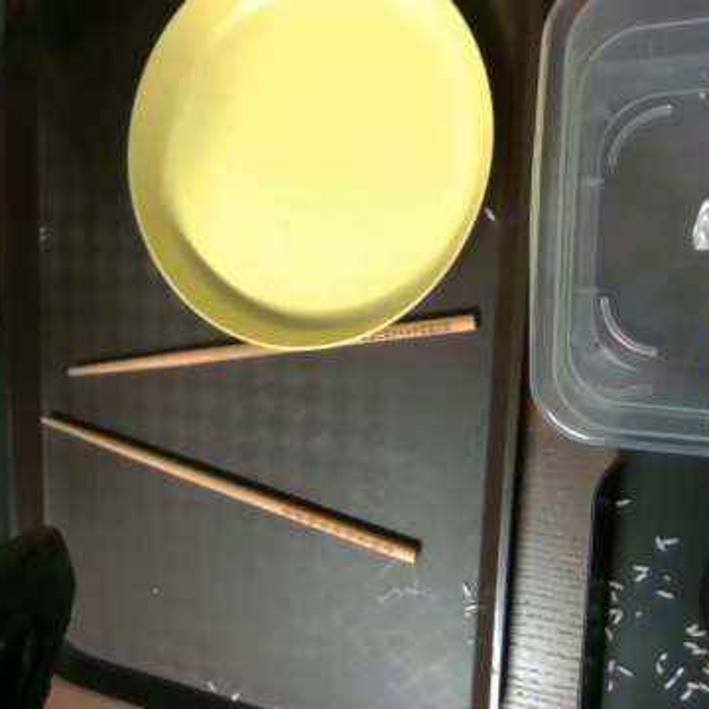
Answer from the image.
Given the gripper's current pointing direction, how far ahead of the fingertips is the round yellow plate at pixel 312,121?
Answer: 10.0 inches
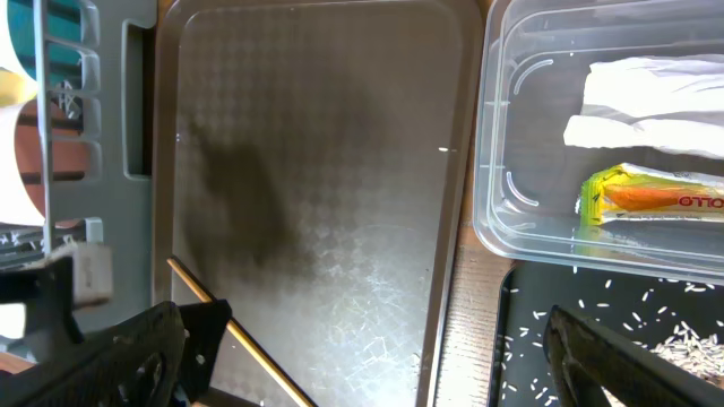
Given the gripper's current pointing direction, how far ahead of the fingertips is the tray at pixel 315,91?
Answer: 9.9 inches
